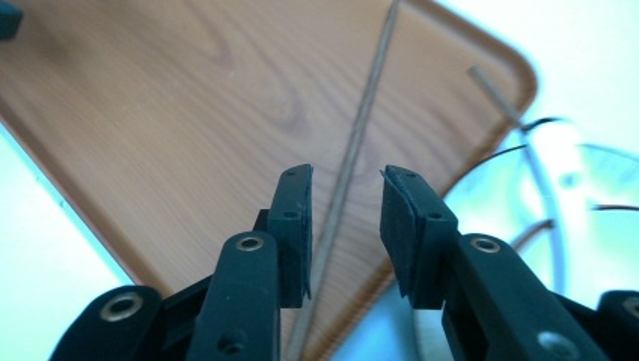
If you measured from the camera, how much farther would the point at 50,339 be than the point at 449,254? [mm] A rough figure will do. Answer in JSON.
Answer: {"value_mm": 75}
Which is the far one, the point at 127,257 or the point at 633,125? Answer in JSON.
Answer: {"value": "point at 633,125"}
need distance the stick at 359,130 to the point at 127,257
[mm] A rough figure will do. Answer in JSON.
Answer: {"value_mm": 145}
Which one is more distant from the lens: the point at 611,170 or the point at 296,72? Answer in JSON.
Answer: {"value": "point at 296,72"}
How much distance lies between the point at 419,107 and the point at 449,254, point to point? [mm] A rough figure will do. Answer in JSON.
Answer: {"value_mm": 156}
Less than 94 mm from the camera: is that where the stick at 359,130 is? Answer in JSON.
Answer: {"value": false}
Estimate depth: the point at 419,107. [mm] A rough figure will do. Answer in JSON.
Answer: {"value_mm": 212}
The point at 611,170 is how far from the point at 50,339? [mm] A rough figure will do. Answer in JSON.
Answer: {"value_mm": 289}
